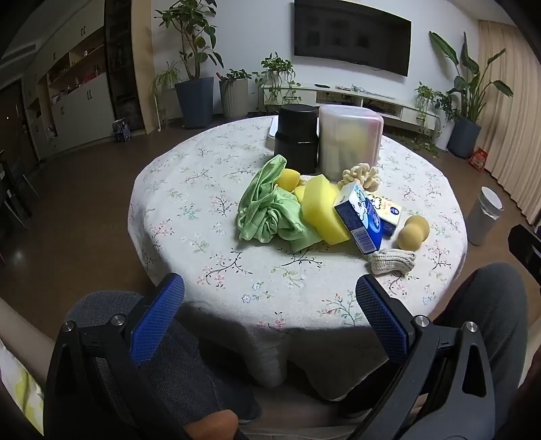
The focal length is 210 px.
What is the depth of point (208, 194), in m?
0.32
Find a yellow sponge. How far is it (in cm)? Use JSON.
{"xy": [320, 193], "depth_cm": 21.6}
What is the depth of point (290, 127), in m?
0.32
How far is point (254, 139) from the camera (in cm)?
48.7
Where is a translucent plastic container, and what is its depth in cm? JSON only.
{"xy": [350, 132], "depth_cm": 28.8}
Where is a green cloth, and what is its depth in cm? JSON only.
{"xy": [269, 211], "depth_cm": 22.5}
